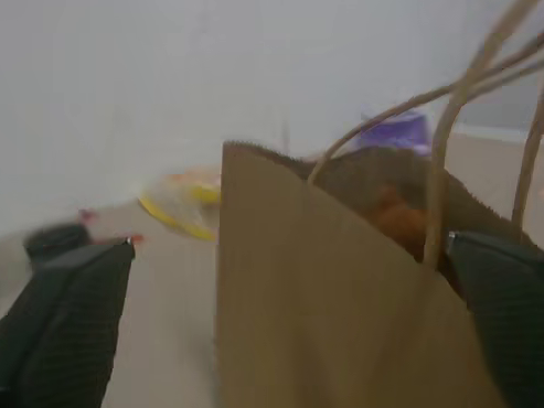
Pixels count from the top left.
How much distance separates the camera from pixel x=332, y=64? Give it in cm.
81.2
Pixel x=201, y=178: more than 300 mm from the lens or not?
Yes
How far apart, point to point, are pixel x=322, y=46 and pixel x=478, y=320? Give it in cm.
77.0
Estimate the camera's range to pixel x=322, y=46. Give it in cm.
79.5
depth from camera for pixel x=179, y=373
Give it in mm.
293
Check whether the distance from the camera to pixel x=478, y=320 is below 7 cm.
No
